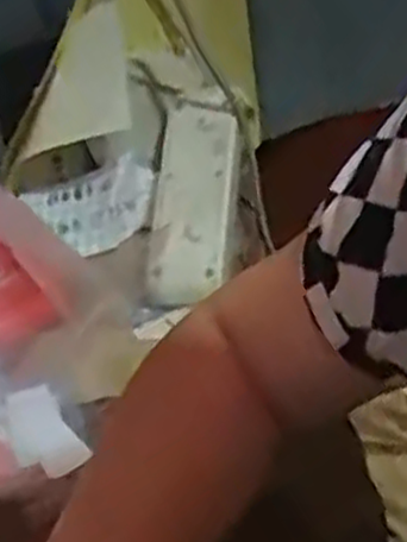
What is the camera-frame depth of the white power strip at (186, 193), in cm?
70.6
